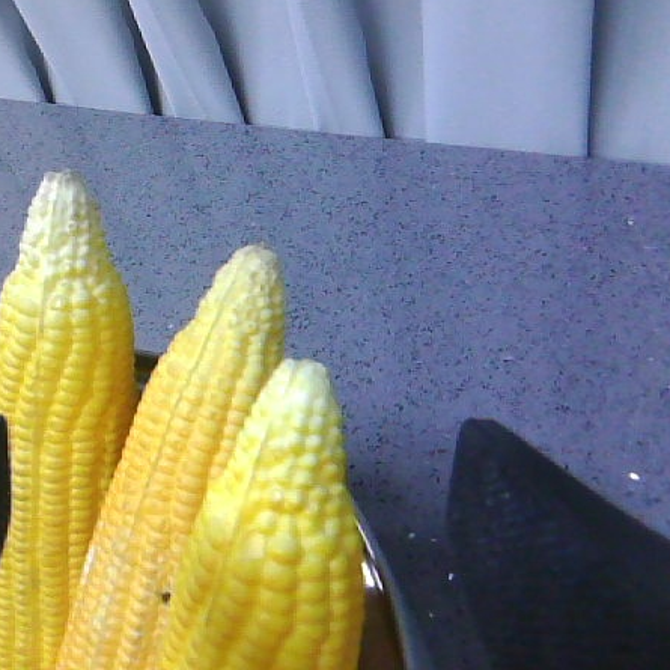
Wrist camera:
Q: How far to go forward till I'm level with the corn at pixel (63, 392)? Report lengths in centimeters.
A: 9.1 centimeters
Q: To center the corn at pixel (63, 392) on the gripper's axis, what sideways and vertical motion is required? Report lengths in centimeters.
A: Left: 4.9 centimeters, then down: 3.5 centimeters
